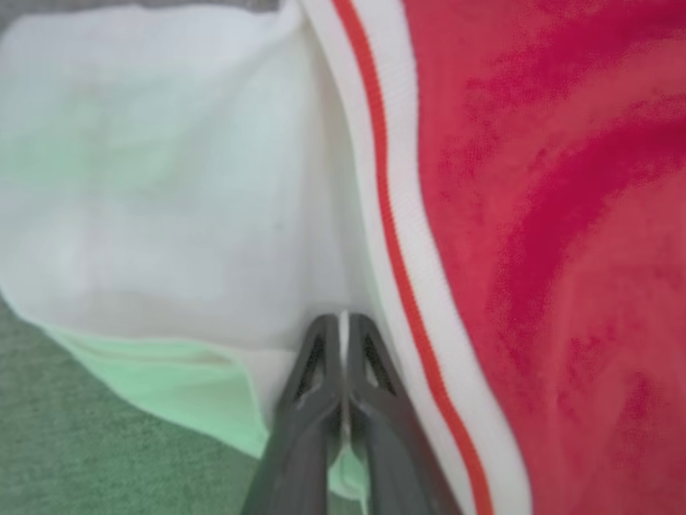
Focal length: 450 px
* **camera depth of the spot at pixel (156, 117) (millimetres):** 100
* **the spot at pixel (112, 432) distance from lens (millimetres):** 100
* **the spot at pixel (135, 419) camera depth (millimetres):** 101
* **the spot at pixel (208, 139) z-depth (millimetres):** 100
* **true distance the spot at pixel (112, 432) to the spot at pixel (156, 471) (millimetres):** 13
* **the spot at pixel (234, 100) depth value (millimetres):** 101
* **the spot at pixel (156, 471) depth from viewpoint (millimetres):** 102
